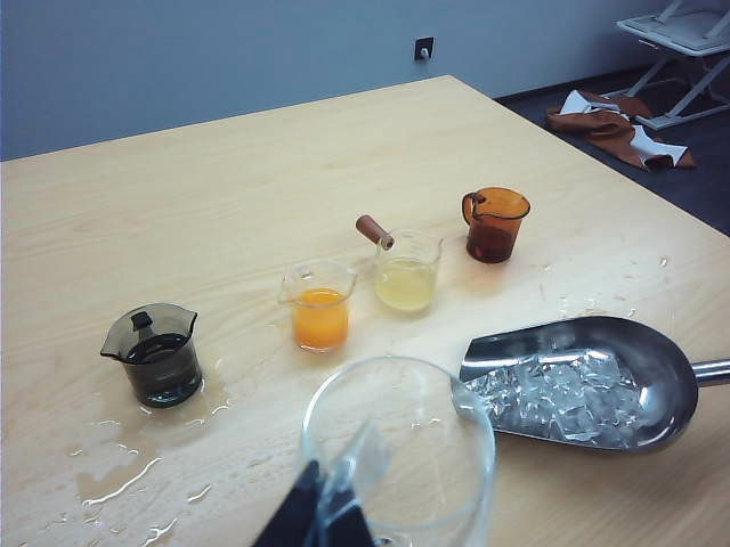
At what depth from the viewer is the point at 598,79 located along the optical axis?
123.00 inches

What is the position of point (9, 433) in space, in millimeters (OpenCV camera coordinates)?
(-262, 114, 372)

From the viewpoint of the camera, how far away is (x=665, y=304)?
51.3 cm

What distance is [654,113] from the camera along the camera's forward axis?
2942 mm

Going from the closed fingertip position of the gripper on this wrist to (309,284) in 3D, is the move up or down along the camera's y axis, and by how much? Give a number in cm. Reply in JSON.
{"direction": "up", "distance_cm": 3.0}

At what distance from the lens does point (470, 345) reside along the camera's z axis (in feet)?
1.46

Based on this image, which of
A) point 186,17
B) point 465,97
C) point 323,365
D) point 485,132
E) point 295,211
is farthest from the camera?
point 186,17

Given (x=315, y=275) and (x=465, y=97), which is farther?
(x=465, y=97)

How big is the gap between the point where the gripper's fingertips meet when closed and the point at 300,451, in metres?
0.30

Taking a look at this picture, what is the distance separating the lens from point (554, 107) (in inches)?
114.32

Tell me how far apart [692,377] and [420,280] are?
0.23 meters

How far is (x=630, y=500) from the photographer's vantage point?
1.181 feet

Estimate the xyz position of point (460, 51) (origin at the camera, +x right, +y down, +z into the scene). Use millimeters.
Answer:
(380, -992, 2310)

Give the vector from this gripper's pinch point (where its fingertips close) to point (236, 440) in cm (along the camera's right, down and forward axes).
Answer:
(-9.1, 8.3, 28.3)

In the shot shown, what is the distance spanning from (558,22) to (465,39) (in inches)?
24.66

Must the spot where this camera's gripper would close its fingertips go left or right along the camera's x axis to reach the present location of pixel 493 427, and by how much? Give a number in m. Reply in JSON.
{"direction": "right", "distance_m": 0.096}

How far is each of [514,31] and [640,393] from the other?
8.013 ft

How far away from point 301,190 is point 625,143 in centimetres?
253.4

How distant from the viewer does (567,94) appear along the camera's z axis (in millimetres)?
3036

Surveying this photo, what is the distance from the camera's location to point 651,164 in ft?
8.24

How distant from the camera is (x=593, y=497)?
36.1 cm

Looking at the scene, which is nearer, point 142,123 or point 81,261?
point 81,261

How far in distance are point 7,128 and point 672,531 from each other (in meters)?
1.72

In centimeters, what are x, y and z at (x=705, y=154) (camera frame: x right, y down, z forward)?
(164.9, -60.2, 259.3)

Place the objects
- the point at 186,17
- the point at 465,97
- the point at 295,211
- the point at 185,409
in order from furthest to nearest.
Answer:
the point at 186,17 > the point at 465,97 > the point at 295,211 > the point at 185,409

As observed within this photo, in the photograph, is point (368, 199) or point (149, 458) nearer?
point (149, 458)

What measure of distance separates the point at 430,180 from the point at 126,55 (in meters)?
1.26
